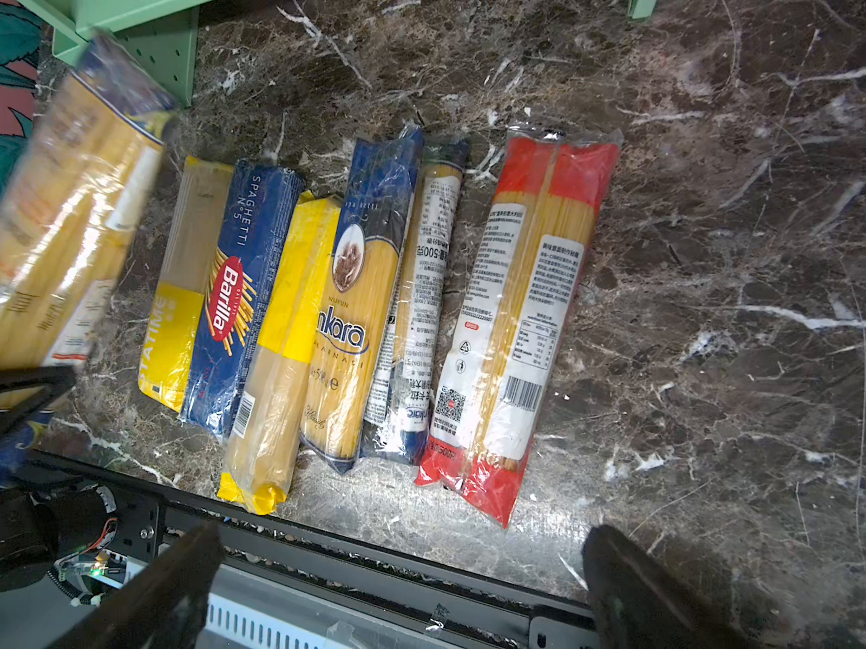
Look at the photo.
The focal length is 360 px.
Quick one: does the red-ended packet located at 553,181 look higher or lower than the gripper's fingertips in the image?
higher
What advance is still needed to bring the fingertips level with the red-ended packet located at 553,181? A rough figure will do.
24 cm
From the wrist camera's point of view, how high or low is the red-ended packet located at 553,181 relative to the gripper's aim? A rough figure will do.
up 6 cm
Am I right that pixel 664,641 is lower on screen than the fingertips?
yes
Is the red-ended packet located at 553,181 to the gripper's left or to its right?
right
